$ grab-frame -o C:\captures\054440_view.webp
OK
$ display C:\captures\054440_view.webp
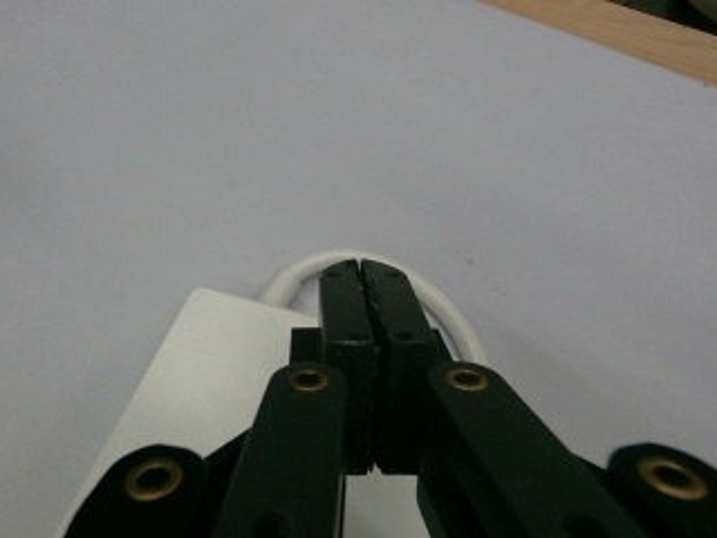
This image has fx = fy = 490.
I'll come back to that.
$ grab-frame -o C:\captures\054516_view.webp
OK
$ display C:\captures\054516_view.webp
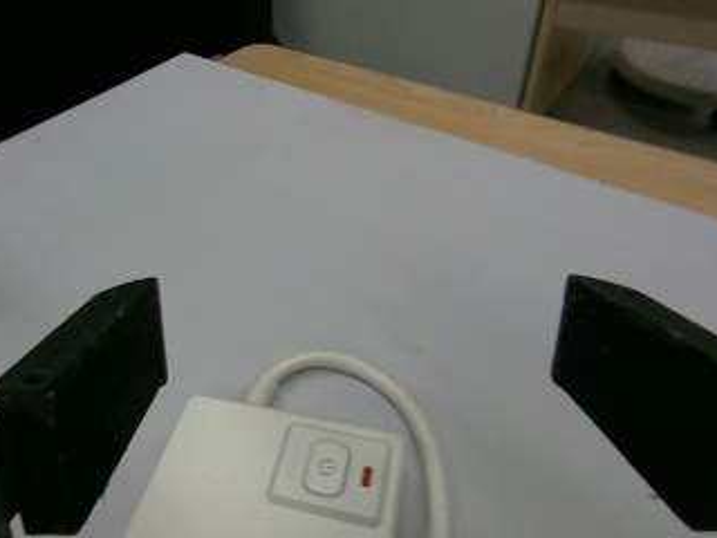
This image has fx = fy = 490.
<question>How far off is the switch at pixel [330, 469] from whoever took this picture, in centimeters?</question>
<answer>17 cm</answer>
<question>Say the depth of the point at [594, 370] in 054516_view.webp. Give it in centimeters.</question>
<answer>9 cm</answer>
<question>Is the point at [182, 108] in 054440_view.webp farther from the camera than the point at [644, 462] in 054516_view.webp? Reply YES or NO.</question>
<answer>YES</answer>
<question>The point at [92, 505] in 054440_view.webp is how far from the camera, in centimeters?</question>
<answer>5 cm</answer>
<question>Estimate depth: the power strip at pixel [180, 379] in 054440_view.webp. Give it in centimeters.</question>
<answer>13 cm</answer>
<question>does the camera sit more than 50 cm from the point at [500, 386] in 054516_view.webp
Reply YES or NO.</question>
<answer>NO</answer>
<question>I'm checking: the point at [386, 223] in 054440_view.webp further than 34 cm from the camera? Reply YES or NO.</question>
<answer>NO</answer>
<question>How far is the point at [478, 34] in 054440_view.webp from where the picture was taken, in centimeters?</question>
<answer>29 cm</answer>
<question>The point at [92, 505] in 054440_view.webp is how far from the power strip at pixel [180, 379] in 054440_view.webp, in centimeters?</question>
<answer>9 cm</answer>
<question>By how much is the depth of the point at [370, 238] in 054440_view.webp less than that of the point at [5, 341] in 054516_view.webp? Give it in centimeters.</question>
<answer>4 cm</answer>
